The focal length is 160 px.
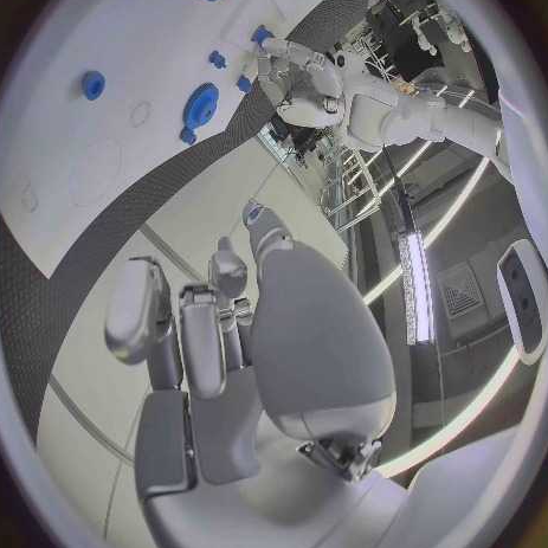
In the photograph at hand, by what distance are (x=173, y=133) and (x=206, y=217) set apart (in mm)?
881

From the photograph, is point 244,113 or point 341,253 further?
point 341,253

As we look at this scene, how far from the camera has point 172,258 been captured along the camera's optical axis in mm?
818

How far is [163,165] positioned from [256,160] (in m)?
1.148

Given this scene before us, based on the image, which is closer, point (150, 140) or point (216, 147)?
point (150, 140)

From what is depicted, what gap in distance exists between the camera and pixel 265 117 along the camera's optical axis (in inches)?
21.53

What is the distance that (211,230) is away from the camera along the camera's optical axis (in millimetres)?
1005

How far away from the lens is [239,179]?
3.711 feet

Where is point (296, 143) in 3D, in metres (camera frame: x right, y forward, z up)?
(0.296, 1.808, 1.356)

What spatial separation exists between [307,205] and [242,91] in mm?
1263

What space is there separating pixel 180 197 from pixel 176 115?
875mm

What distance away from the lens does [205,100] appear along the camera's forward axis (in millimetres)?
158

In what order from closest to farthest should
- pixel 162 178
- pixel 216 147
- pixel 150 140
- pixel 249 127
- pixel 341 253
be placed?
pixel 150 140 < pixel 162 178 < pixel 216 147 < pixel 249 127 < pixel 341 253

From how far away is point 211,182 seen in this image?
992 mm

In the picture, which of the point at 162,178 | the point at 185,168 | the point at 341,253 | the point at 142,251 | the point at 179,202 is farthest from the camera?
the point at 341,253

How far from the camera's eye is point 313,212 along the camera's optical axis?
1.463 meters

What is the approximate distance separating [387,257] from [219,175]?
8.898 feet

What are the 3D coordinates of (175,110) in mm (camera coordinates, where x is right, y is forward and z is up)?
(-123, 137, 164)

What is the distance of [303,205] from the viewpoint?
1410 millimetres

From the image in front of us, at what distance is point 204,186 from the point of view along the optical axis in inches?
37.84

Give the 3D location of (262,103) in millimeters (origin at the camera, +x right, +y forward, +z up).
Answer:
(-36, 387, 424)

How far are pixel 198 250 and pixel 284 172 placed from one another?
87.9cm

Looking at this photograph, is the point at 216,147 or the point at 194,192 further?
the point at 194,192
